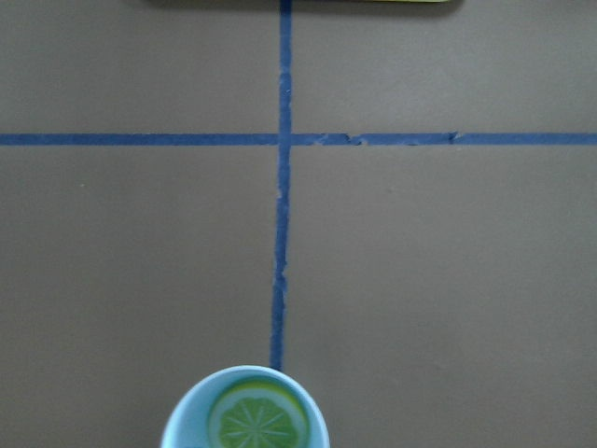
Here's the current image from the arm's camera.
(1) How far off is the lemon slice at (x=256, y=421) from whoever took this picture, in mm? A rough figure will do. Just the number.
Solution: 270
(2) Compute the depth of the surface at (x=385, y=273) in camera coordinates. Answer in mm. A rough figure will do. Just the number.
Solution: 302
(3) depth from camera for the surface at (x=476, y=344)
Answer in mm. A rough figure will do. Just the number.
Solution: 289
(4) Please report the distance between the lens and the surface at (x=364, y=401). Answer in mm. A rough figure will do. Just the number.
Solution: 280
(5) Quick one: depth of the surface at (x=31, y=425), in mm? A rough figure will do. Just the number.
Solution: 279
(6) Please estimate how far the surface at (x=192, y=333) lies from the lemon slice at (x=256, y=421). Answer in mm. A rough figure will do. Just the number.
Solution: 71
